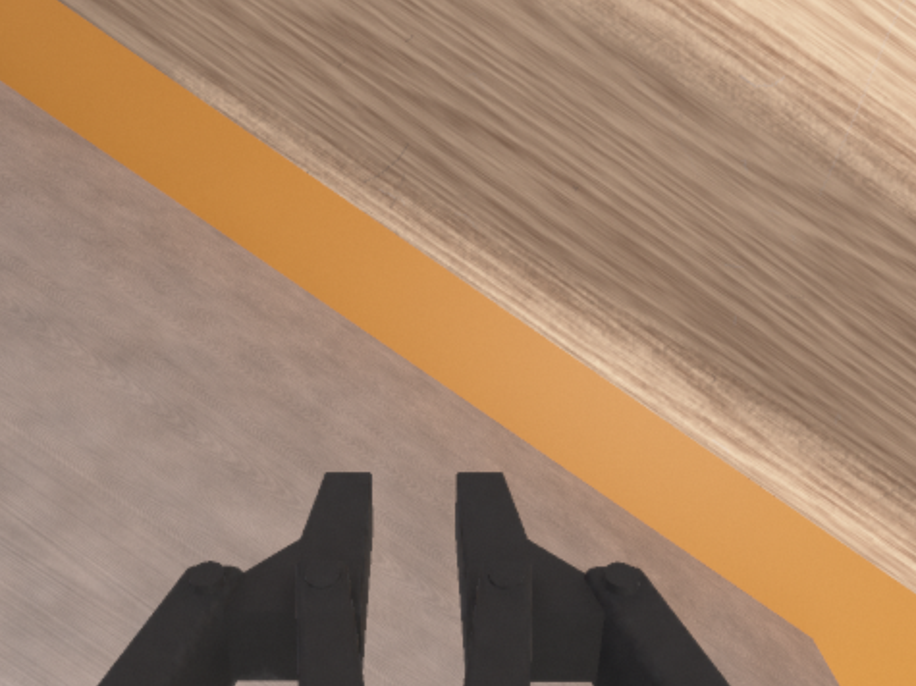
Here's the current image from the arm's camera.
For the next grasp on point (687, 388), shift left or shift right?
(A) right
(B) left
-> A
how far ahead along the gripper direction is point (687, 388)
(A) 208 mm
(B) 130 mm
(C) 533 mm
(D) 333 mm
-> B
